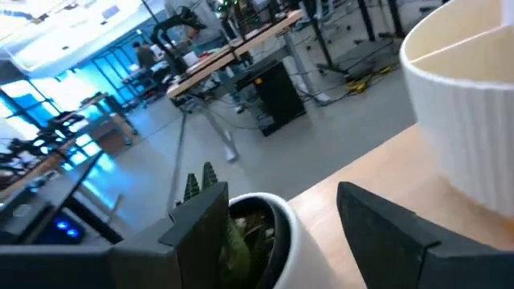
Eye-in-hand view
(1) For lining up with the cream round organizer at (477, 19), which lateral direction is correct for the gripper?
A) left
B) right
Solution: B)
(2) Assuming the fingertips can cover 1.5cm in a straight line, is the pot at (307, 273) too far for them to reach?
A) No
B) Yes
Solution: B)
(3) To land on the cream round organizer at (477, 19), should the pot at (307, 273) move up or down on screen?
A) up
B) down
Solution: A)
